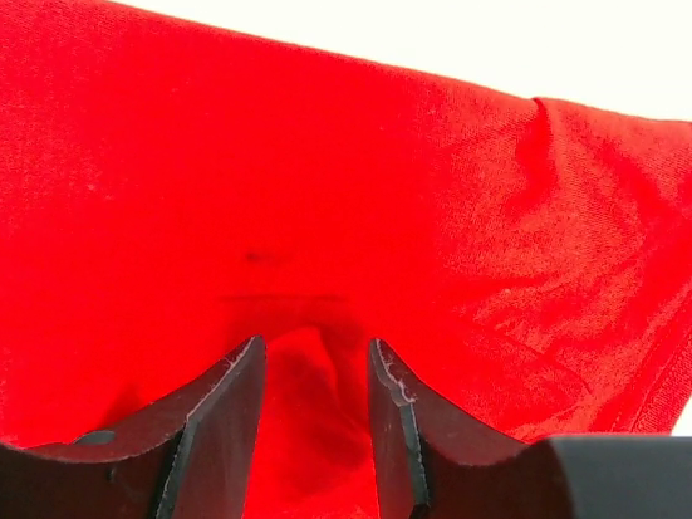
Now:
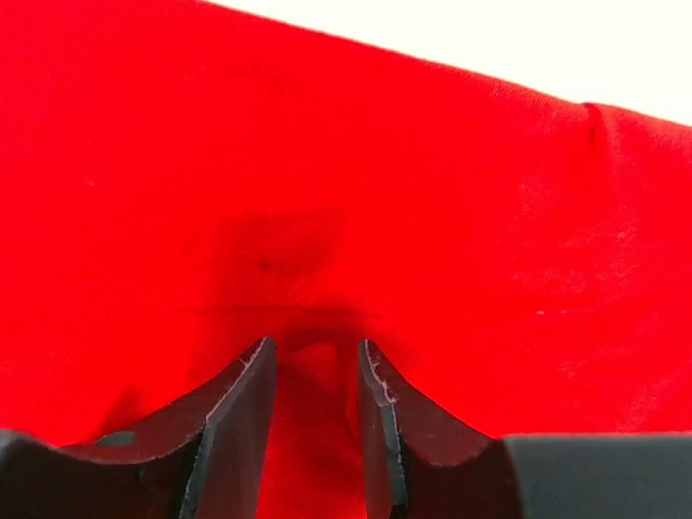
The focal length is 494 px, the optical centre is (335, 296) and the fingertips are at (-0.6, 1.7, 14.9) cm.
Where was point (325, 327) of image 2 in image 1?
[313, 313]
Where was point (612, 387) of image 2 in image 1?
[579, 361]
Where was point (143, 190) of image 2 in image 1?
[138, 193]
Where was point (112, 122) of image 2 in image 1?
[108, 133]
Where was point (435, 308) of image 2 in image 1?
[409, 292]
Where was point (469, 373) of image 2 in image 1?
[445, 353]
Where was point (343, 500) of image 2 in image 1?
[335, 471]
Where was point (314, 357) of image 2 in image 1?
[303, 339]
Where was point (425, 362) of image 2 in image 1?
[405, 343]
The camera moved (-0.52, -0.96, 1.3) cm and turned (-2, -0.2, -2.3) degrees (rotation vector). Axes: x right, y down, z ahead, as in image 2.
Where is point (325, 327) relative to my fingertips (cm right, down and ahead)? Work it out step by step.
Same point in image 1: (313, 313)
Lens distortion: small
With the camera's turn undone = (313, 313) rotated by (2, 0.2, 2.3) degrees = (314, 295)
Shift in y = 295 - 327 = -32 px
Pixels from centre = 295 - 296 = -1 px
Depth = (focal length * move down - pixels from centre * move ahead) / shift = (494 * (-0.96) - (-1) * 1.3) / (-32) = (-474.24 - (-1.3)) / (-32) = -472.94 / (-32) = 14.8 cm
Right of the camera = (x - centre x) * depth / focal length = (325 - 335) * 14.8 / 494 = -0.3 cm
Down from the camera = (y - centre y) * depth / focal length = (327 - 296) * 14.8 / 494 = 0.9 cm
From the fingertips = (right, down, depth) - fingertips = (-0.3, 0.9, 14.8) - (-0.6, 1.7, 14.9) = (0.3, -0.8, -0.1) cm
Between the fingers? yes
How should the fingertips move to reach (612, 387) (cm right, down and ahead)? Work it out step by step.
Same point in image 1: (579, 361)
Lens distortion: small
With the camera's turn undone = (579, 361) rotated by (2, 0.2, 2.3) degrees = (578, 353)
Shift in x = 578 - 612 = -34 px
Pixels from centre = 578 - 335 = 243 px
Depth = (focal length * move right - pixels from centre * move ahead) / shift = (494 * (-0.52) - 243 * 1.3) / (-34) = (-256.88 - 315.9) / (-34) = -572.78 / (-34) = 16.8 cm
Right of the camera ≈ 9.5 cm
Down from the camera ≈ 3.2 cm
From the fingertips = (right, down, depth) - fingertips = (9.5, 3.2, 16.8) - (-0.6, 1.7, 14.9) = (10.1, 1.5, 1.9) cm
Between the fingers? no
